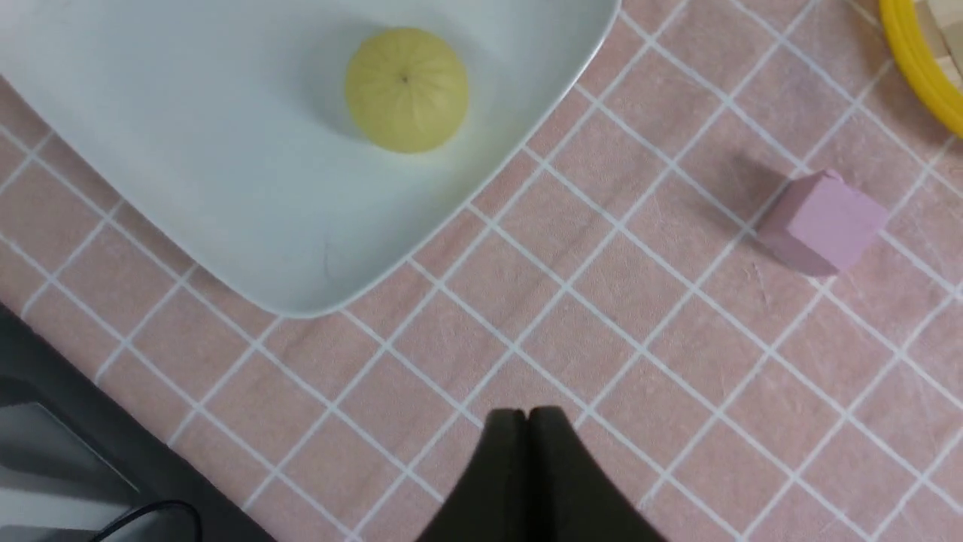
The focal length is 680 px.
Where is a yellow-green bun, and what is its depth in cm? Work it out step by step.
Location: (406, 89)
Endpoints: (344, 91), (468, 91)
Span in pixels = 468 - 344 = 124 px
Actual span ≈ 5.5 cm
Depth = focal length * actual span / span in pixels = 680 * 5.5 / 124 = 30.2 cm
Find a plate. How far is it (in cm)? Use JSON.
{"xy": [189, 150], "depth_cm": 33.9}
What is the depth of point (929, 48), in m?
0.326
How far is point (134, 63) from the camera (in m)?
0.341
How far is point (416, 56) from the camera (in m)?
0.299
